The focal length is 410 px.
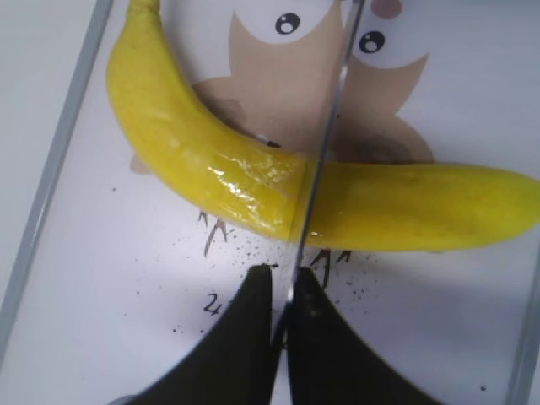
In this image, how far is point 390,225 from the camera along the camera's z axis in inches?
5.34

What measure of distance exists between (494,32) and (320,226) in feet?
0.368

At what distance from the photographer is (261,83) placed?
0.567ft

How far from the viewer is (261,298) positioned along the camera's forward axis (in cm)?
9.8

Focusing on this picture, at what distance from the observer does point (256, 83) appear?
0.567ft

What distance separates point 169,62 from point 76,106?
0.180ft

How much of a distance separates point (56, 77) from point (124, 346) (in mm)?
118

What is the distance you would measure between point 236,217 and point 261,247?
3.3cm

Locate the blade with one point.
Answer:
(325, 152)

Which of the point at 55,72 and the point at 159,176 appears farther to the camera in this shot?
the point at 55,72

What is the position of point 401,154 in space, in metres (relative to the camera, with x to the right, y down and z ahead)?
(0.052, -0.014, 0.168)

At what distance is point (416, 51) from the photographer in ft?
0.562

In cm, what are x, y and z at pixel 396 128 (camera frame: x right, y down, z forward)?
(5.0, -2.5, 16.9)

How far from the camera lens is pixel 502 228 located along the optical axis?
136mm

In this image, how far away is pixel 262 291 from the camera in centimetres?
10.1

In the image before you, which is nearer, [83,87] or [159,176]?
[159,176]

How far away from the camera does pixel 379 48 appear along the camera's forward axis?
17.2 cm
